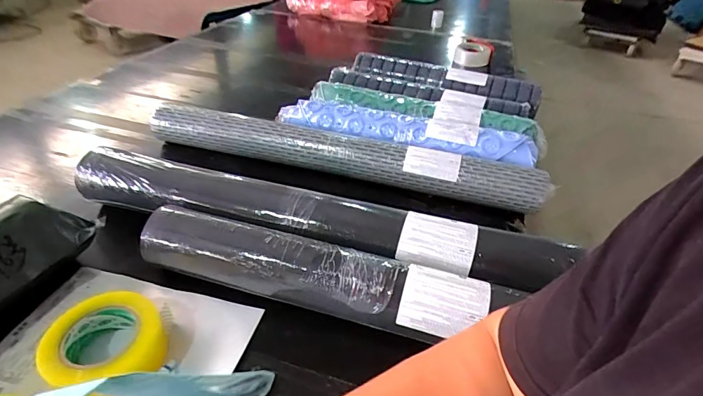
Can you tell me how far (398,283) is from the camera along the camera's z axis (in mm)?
492

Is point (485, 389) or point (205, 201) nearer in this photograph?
point (485, 389)

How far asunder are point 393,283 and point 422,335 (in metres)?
0.072

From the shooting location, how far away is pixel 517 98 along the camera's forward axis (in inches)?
37.96

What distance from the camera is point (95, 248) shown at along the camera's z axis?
0.639 meters

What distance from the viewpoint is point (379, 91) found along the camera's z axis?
96.8cm

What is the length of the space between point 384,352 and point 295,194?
26.1 cm

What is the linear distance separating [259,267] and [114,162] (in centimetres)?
33.1

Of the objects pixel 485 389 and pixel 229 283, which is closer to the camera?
pixel 485 389

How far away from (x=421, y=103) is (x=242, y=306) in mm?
600

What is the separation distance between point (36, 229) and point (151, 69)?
2.587ft

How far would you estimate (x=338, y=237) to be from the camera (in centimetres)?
56.8

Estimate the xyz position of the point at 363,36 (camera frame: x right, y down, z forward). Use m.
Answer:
(0.059, -0.774, 1.923)

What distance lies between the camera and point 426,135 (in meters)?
0.791

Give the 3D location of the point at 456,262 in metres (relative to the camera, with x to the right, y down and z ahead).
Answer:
(0.141, 0.087, 0.539)

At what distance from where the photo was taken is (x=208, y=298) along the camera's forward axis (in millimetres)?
564

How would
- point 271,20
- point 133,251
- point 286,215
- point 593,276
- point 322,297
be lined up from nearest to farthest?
point 593,276 < point 322,297 < point 286,215 < point 133,251 < point 271,20

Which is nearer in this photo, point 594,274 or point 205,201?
point 594,274

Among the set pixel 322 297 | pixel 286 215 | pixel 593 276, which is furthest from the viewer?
pixel 286 215

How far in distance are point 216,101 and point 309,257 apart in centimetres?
72.3

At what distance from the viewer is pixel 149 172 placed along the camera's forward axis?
648mm

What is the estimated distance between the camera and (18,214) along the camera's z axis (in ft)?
1.748

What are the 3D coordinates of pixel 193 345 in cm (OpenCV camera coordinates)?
(-19.9, 18.5, 50.6)
